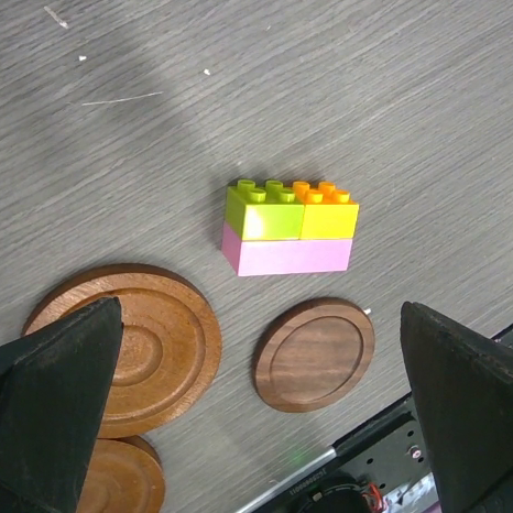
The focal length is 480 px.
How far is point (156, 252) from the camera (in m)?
0.255
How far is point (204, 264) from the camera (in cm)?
26.9
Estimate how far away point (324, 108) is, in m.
0.256
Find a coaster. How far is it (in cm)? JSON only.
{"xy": [314, 352], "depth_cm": 31.8}
